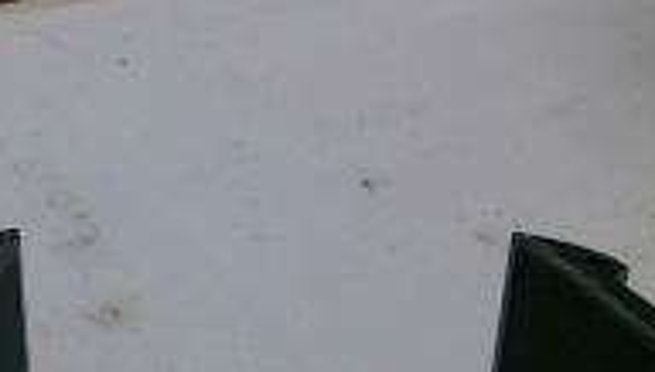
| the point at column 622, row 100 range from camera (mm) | 417 |
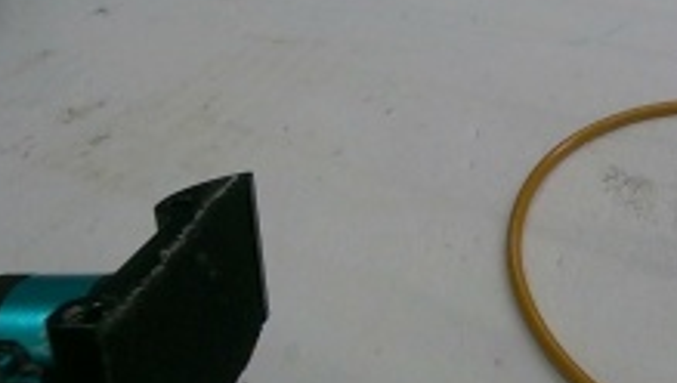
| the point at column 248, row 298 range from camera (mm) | 103 |
